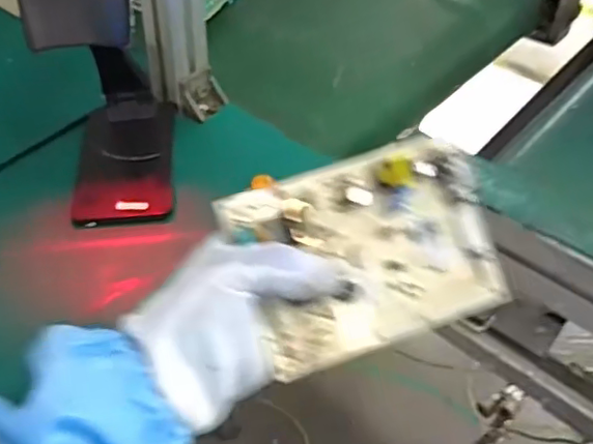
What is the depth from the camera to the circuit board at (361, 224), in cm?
33.7
